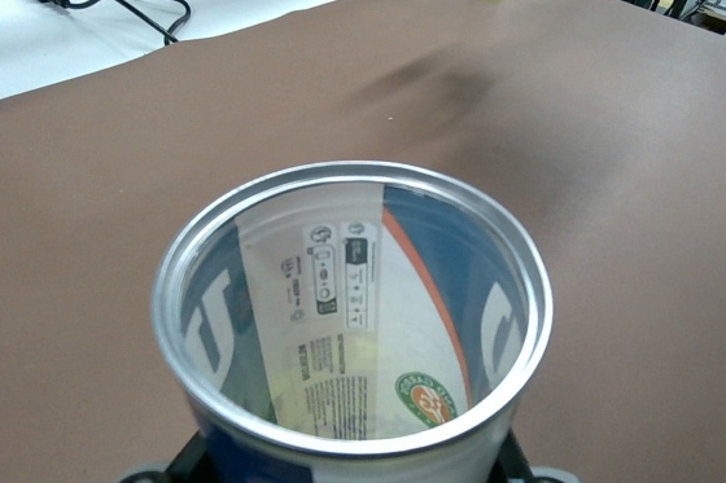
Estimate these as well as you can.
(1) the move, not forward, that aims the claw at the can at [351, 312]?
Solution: 1 millimetre left, then 48 millimetres up
